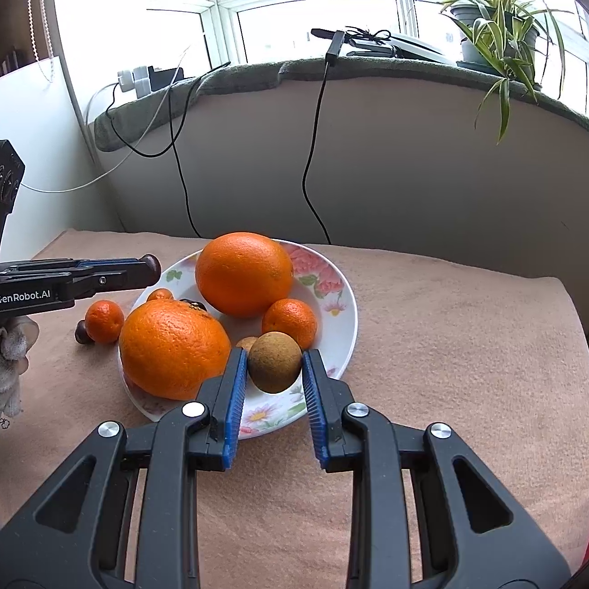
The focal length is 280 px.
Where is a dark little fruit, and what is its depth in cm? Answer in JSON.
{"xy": [81, 334], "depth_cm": 22.9}
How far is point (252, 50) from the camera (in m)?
0.858
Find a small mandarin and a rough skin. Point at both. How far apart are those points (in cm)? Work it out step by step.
Small mandarin: at (289, 319), depth ~ 17.6 cm
Rough skin: at (274, 361), depth ~ 11.4 cm
Offset across the image ~ 1.5 cm
Depth offset = 17.6 - 11.4 = 6.2 cm
Distance = sqrt(offset across the image**2 + depth offset**2) = sqrt(1.5**2 + 6.2**2) = 6.4 cm
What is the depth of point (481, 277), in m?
0.216
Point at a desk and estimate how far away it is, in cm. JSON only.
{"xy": [451, 339], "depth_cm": 18.0}
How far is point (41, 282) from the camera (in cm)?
10.5
